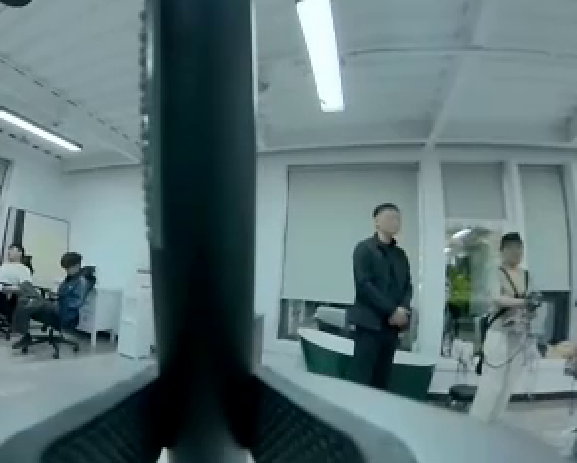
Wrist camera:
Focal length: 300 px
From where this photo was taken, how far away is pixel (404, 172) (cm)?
331.7 cm.
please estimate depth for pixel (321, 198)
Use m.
3.441 m.
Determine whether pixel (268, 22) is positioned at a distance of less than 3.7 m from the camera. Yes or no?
Yes.
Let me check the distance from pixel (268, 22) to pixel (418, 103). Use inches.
65.1 in.
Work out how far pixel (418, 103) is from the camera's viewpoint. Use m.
2.696 m.
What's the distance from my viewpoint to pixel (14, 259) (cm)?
259.5 cm.
